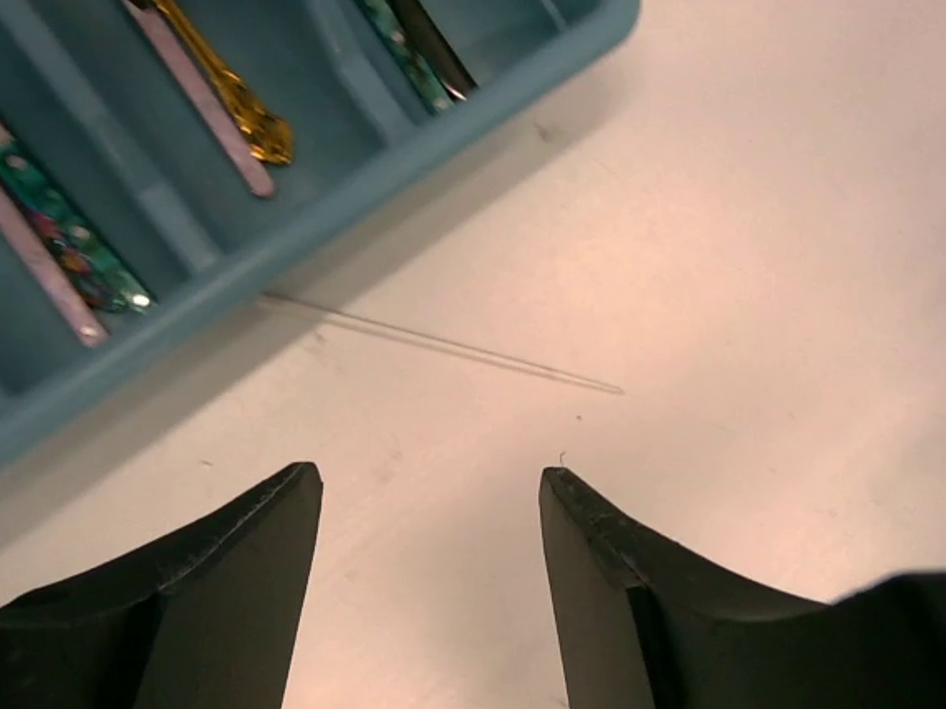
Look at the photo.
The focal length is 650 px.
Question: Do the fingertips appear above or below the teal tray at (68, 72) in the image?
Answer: below

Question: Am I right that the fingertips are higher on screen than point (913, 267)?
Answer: no

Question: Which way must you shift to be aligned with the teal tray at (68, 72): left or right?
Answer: left

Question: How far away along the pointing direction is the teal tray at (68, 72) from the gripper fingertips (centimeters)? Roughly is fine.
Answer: approximately 21 centimeters

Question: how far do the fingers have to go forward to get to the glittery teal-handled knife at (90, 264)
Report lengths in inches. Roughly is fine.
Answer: approximately 8 inches

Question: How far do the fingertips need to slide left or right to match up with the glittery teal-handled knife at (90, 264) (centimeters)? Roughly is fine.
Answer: left: 19 centimeters

